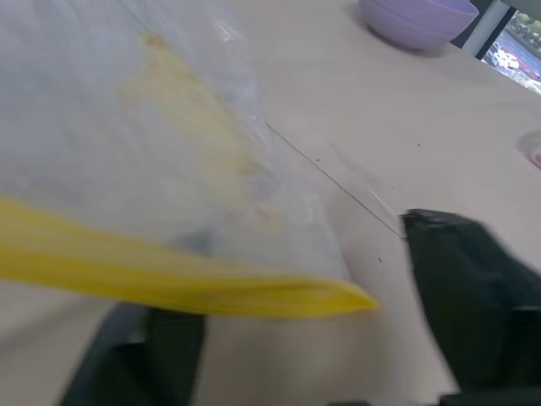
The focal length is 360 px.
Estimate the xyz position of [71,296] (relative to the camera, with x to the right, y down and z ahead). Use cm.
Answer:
(-5.9, 2.8, 10.8)

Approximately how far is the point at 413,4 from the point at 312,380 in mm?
350

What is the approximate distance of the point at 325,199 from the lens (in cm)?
17.1

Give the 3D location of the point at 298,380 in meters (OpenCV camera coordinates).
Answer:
(0.008, 0.052, 0.105)

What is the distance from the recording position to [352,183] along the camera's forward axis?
0.609 feet

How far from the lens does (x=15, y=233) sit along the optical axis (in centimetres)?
11.2

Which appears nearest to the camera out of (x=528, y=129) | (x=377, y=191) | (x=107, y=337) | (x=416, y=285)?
(x=107, y=337)

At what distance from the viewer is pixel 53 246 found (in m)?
0.113

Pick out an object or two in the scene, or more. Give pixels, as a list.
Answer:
- yellow strip [168,278]

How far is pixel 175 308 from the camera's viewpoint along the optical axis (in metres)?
0.077

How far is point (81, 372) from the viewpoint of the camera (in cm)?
6.2

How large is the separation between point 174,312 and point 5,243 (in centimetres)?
7.0

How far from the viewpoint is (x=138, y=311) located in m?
0.070

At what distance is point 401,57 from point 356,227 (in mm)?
274

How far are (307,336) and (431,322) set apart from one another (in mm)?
42

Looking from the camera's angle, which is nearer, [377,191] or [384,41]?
[377,191]

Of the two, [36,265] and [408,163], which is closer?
[36,265]

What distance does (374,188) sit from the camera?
0.188m
